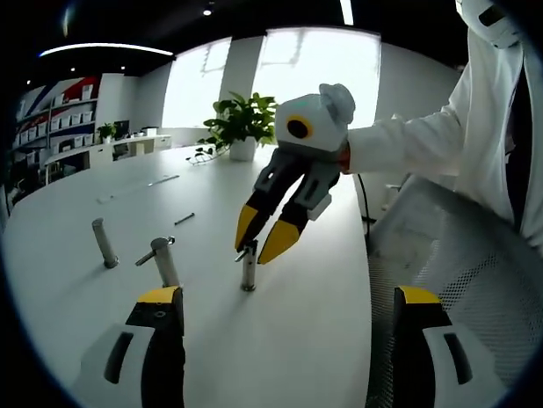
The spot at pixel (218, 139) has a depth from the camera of 807 millimeters.
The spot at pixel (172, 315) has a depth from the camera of 71 millimeters.
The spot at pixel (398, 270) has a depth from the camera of 227 millimeters.
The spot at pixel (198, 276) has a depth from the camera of 202 millimeters.
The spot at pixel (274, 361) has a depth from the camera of 117 millimeters.
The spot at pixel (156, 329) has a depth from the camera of 58 millimeters.
